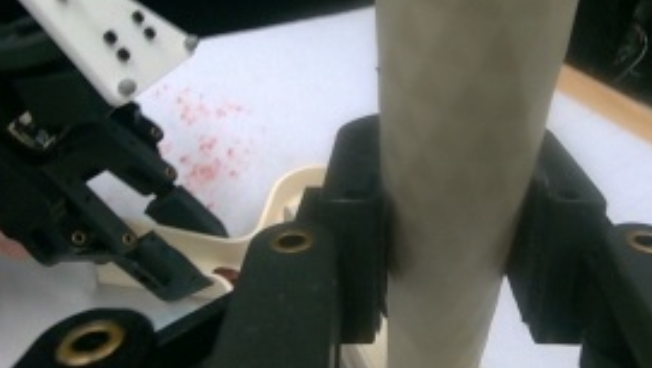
Which one is less deep in the scene, point (92,54) or the brush located at (479,73)? Reply in plain English.
Answer: Closer: the brush located at (479,73)
If you measured from the camera, how much farther would point (552,128) be than point (371,239)? Report lengths in cm. Reply in plain English.
Answer: 33.8 centimeters more distance.
Depth of point (393,73) from the viewer? Report lengths in cm. Reply in plain English.
Answer: Maybe 7.0 centimeters.
I need to know: is point (30,85) over 45 centimeters from the camera? True or false?
Answer: False.
